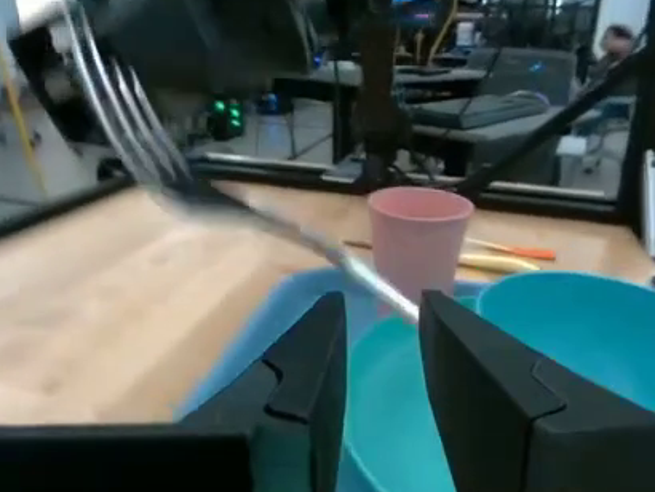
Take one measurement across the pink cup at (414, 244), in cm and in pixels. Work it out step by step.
True span ~ 6.5 cm
Edges: (373, 244), (460, 244)
Apparent span = 460 - 373 = 87 px
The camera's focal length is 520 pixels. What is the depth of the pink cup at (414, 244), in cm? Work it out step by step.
Distance from the camera = focal length * true span / apparent span = 520 * 6.5 / 87 = 38.9 cm
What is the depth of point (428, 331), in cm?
9.6
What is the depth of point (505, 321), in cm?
32.4
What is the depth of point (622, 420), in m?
0.057
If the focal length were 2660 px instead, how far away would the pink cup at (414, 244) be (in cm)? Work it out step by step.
Distance from the camera = focal length * true span / apparent span = 2660 * 6.5 / 87 = 198.7 cm
